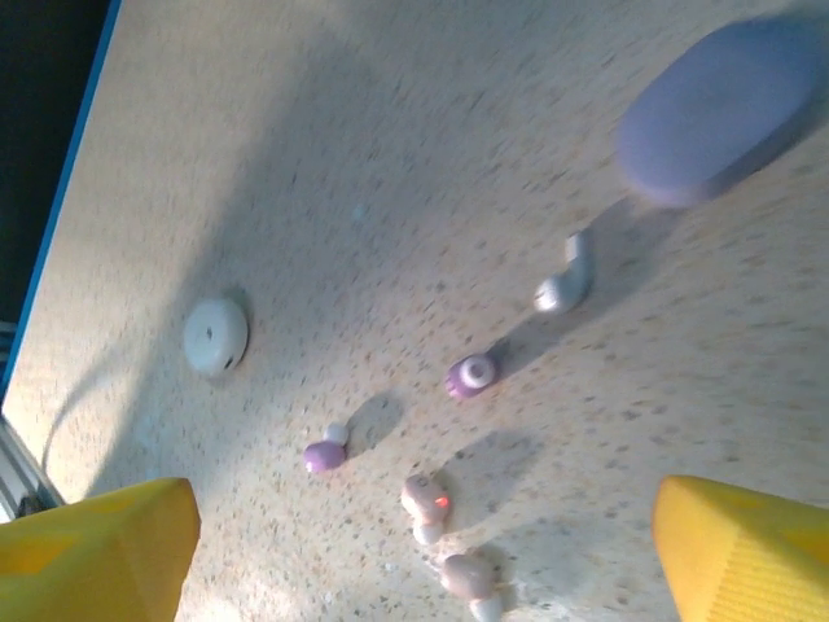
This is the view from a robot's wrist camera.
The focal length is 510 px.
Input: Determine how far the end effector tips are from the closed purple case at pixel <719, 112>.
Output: approximately 0.143 m
